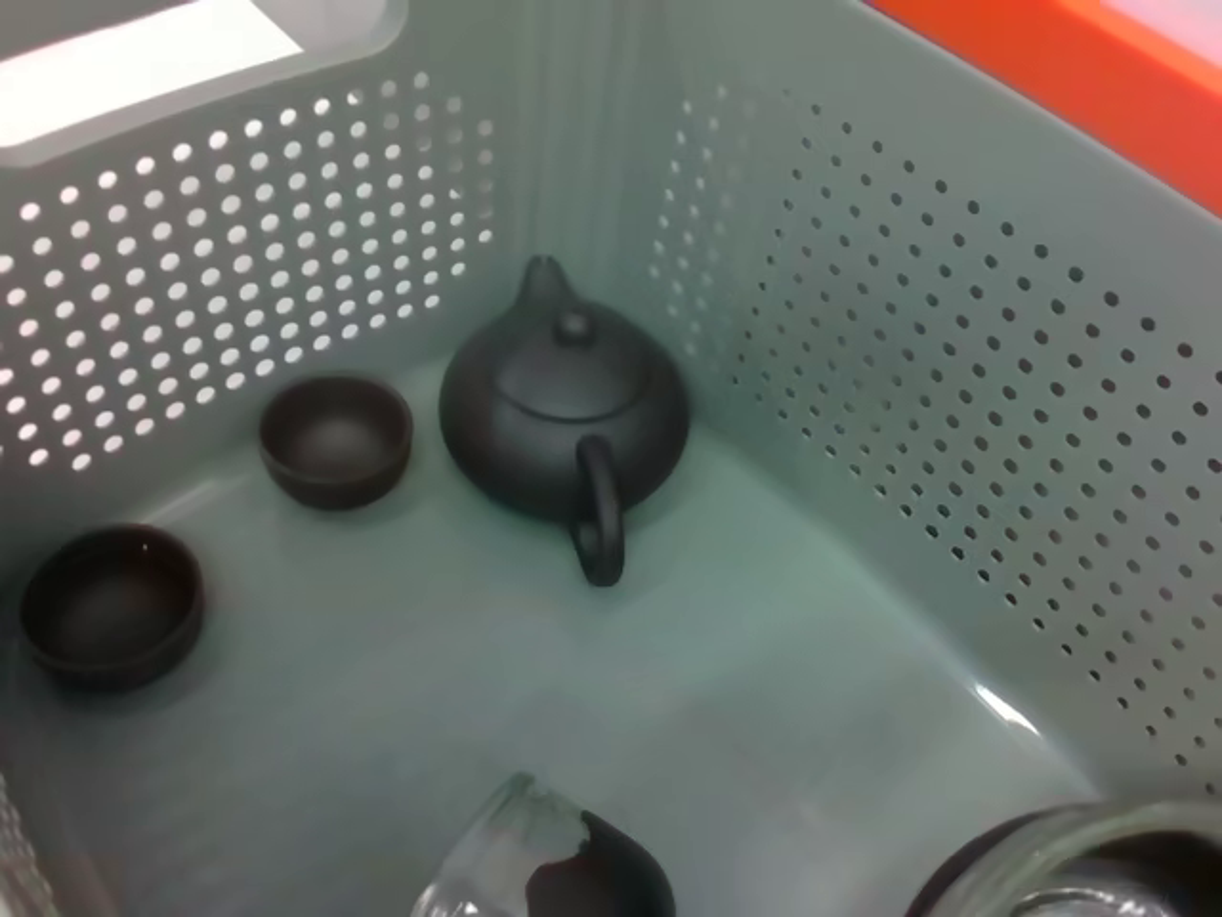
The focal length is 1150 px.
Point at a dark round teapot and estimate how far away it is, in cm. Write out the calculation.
Position in the image: (566, 419)
Edge pixels: (472, 339), (656, 489)
Size in the image = sqrt((656 - 472)**2 + (489 - 339)**2) = 237 px
Real size ~ 7.8 cm
Distance = focal length * real size / size in the image = 1150 * 7.8 / 237 = 37.8 cm
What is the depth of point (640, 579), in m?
0.372
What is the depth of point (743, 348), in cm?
37.4
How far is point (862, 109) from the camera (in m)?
0.297
